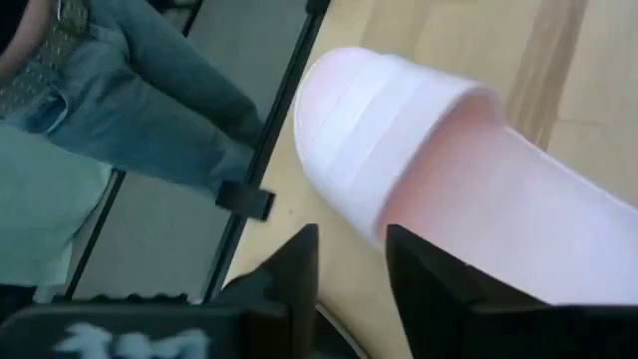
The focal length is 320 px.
Q: fingertip offset to the pink slide in gripper frame?
[A] 39 millimeters left, 8 millimeters up, 56 millimeters forward
[B] 39 millimeters right, 8 millimeters up, 56 millimeters forward
Answer: [B] 39 millimeters right, 8 millimeters up, 56 millimeters forward
